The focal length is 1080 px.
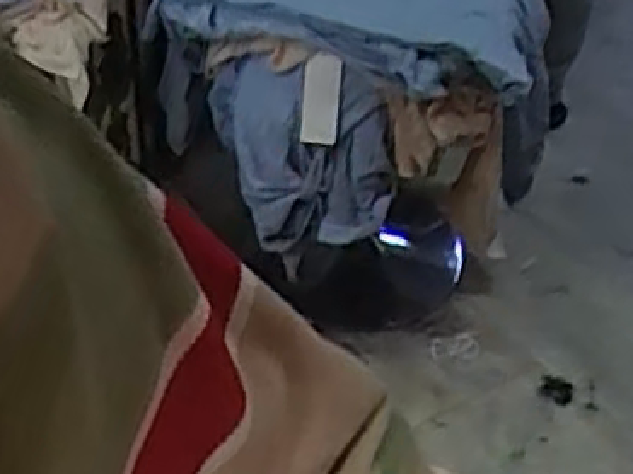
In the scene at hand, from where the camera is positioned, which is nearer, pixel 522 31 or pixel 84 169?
pixel 84 169

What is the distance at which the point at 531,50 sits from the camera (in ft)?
4.731

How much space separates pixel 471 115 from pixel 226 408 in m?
1.163

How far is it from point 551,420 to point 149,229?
149.6cm

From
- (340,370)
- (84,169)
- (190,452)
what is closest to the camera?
(84,169)

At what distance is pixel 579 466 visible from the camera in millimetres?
1566

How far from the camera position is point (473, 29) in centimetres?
138.1

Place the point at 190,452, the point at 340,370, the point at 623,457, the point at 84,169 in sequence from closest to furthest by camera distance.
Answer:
1. the point at 84,169
2. the point at 190,452
3. the point at 340,370
4. the point at 623,457

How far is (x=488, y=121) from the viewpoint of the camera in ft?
4.551

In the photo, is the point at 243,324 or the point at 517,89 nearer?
the point at 243,324

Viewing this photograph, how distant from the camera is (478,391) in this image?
1.609m

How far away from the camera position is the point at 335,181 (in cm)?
141.7

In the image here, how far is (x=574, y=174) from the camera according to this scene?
216.3cm

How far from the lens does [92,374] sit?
0.666 ft

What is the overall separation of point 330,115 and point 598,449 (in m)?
0.644

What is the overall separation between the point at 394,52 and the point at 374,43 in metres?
0.028

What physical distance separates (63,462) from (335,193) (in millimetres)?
1220

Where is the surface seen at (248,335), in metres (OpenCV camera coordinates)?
(-0.017, 0.024, 0.270)

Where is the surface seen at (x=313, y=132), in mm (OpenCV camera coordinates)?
(-5, -140, 1444)

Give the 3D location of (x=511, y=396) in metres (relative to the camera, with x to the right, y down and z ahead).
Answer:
(0.293, 0.240, 1.640)

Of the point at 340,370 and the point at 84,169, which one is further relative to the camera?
the point at 340,370

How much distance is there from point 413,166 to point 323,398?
1208 mm

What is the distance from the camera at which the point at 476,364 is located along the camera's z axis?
1.651 m
